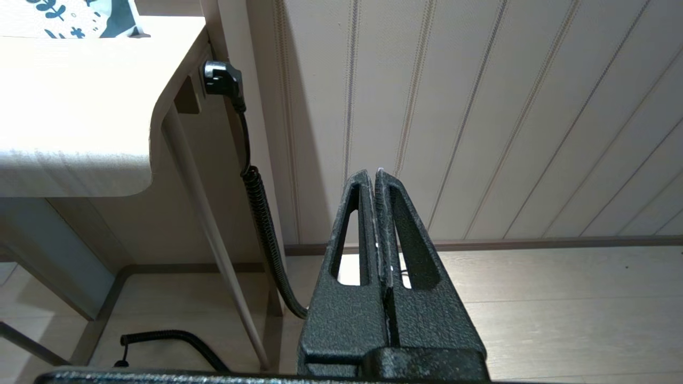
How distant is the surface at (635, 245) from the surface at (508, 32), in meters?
0.980 m.

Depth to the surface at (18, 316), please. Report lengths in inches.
38.9 in.

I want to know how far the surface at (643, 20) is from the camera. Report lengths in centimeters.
60.8 cm.

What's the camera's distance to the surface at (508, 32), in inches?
24.0 in.

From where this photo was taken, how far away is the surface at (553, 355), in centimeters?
89.3 cm.

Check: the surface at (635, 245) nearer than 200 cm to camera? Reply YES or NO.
YES.

